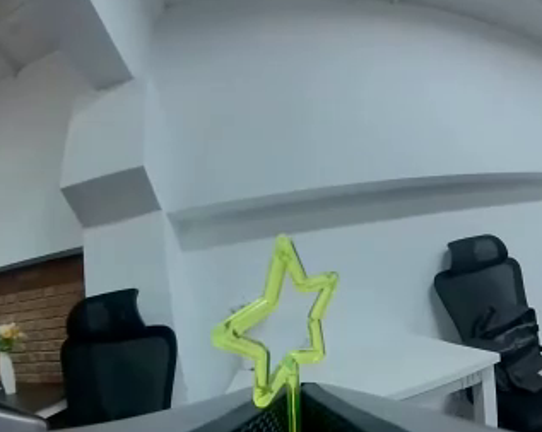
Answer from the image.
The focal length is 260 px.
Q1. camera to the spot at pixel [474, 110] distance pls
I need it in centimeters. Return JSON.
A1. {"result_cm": 131.6}

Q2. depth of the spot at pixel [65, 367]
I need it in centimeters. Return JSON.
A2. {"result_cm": 72.7}

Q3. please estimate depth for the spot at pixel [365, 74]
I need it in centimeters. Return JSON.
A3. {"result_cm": 137.8}

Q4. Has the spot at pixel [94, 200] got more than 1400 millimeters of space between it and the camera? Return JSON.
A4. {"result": false}

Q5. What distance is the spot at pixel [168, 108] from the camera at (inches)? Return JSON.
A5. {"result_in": 51.5}

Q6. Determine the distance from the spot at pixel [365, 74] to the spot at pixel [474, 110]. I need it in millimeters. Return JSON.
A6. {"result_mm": 729}

